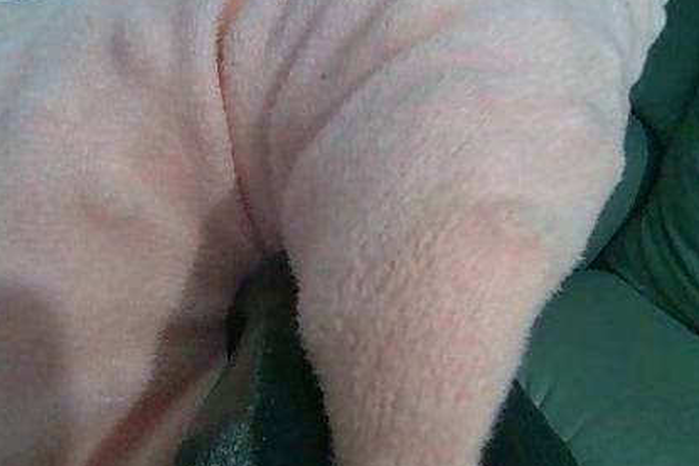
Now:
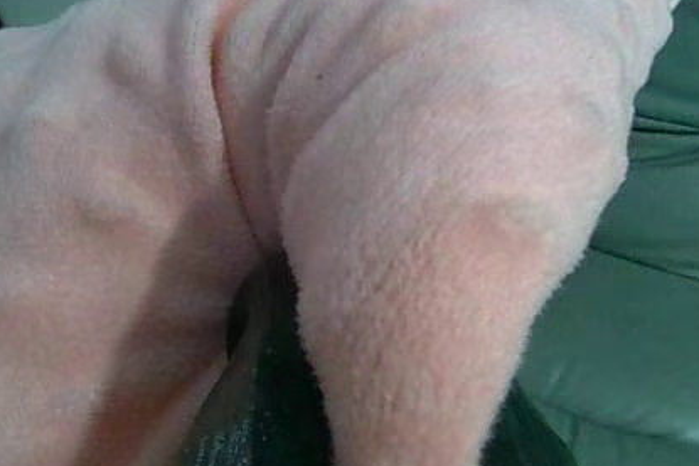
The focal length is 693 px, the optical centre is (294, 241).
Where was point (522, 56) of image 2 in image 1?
moved
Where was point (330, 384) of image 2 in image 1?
on the gripper
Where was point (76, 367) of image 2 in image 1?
moved
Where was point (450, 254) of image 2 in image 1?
moved
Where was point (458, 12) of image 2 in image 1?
moved
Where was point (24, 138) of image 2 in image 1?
moved
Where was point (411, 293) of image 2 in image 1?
moved
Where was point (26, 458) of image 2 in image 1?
moved
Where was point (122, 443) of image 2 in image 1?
moved
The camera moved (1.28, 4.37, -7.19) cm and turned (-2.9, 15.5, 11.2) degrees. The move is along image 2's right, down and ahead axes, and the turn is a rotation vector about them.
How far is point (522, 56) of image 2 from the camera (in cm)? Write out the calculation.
Match in image 1: it moved, so can't triangulate
Estimated depth ~ 7.3 cm
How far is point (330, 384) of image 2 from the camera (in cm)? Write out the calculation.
Match in image 1: it moves with the camera, so can't triangulate
Estimated depth ~ 6.1 cm
